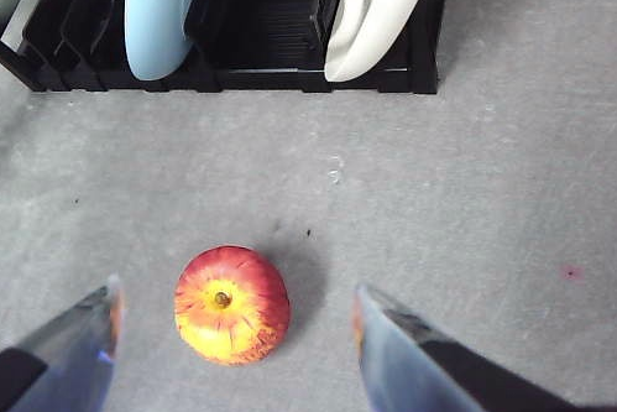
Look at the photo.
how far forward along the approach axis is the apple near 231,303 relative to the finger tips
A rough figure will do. Approx. 0.17m.
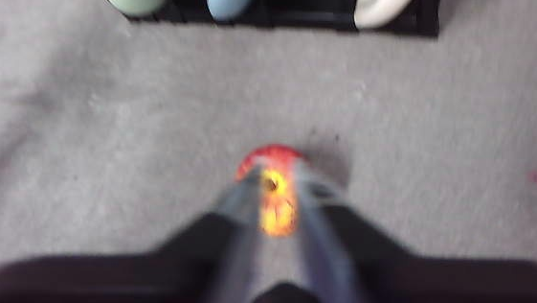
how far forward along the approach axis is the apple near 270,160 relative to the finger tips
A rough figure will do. Approx. 0.18m.
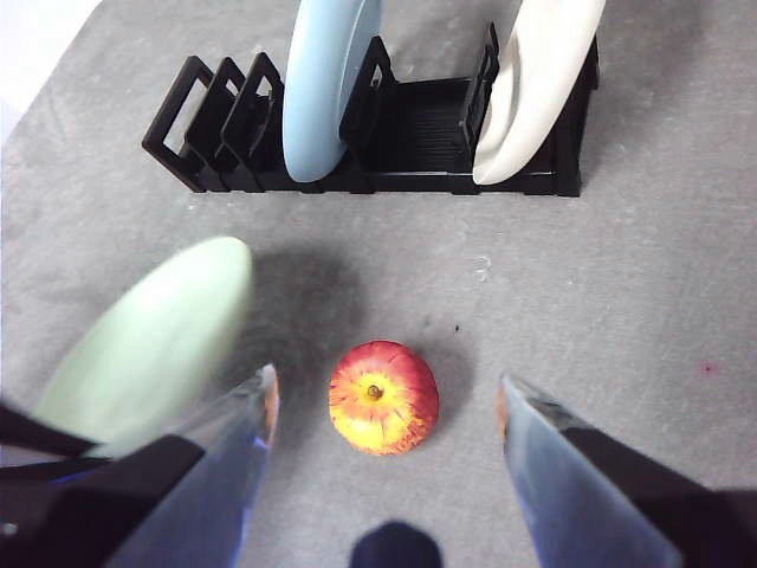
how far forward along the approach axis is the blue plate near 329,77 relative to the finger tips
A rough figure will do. Approx. 0.26m.
